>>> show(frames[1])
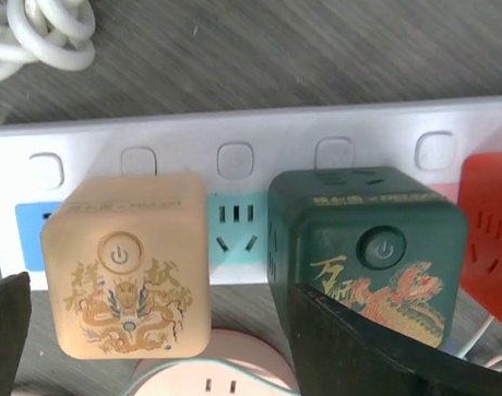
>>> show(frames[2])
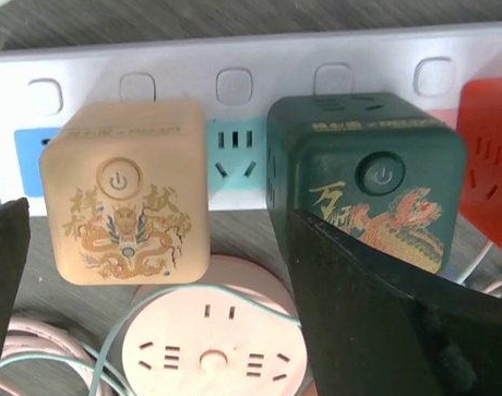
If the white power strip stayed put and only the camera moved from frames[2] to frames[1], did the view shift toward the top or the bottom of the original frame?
The top
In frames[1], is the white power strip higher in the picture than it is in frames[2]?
No
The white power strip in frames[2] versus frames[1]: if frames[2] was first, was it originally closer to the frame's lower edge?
No
